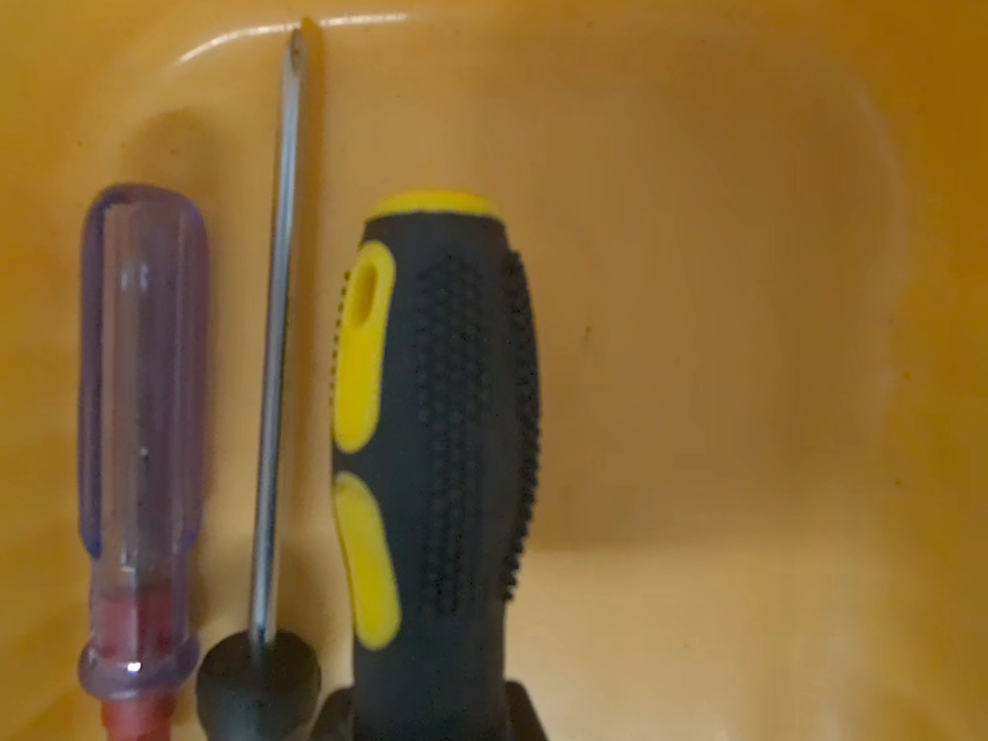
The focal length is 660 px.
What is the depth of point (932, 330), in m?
0.098
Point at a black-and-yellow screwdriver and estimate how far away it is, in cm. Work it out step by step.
Location: (435, 370)
Edges: (345, 562), (518, 562)
Size in the image = 518 − 345 = 173 px
Physical size ≈ 1.9 cm
Distance = focal length × physical size / size in the image = 660 × 1.9 / 173 = 7.2 cm
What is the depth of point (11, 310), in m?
0.110
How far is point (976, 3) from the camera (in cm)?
8.1
